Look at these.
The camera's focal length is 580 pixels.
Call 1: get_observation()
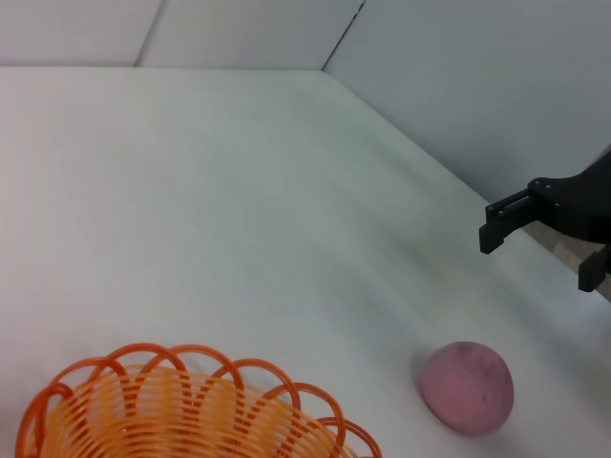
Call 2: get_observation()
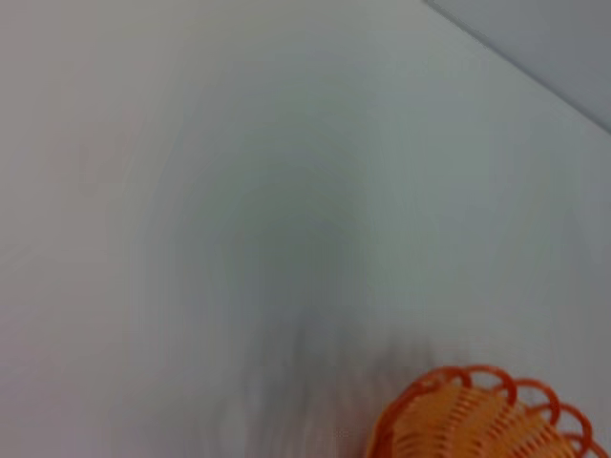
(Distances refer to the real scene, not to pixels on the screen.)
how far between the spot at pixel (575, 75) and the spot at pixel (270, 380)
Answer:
The spot at pixel (270, 380) lies at a distance from the spot at pixel (575, 75) of about 38.1 cm.
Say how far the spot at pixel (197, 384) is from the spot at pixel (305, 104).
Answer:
distance from the spot at pixel (197, 384) to the spot at pixel (305, 104) is roughly 18.1 cm
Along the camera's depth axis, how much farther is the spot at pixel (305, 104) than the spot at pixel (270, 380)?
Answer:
In this image, the spot at pixel (305, 104) is behind the spot at pixel (270, 380) by roughly 7.8 cm.
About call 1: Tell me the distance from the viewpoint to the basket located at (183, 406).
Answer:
The basket located at (183, 406) lies at roughly 28.6 cm from the camera.
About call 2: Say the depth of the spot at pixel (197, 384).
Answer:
The camera is separated from the spot at pixel (197, 384) by 25.8 cm.
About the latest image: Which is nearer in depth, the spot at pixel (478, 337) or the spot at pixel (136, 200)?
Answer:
Of the spot at pixel (136, 200) and the spot at pixel (478, 337), the one nearer the lens is the spot at pixel (136, 200).
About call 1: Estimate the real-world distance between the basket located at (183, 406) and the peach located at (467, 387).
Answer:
The real-world distance between the basket located at (183, 406) and the peach located at (467, 387) is approximately 20.9 cm.
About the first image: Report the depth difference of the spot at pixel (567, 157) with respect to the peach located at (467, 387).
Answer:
From the viewpoint, the spot at pixel (567, 157) is farther than the peach located at (467, 387) by approximately 36.1 cm.
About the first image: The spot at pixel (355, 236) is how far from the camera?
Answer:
From where the picture was taken, the spot at pixel (355, 236) is about 54.8 cm away.
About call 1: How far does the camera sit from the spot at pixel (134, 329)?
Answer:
The distance from the camera to the spot at pixel (134, 329) is 34.0 cm.
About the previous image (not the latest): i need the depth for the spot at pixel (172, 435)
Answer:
The scene depth at the spot at pixel (172, 435) is 28.1 cm.
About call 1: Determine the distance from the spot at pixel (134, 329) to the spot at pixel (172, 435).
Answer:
Measured point to point, the spot at pixel (134, 329) and the spot at pixel (172, 435) are 8.0 cm apart.
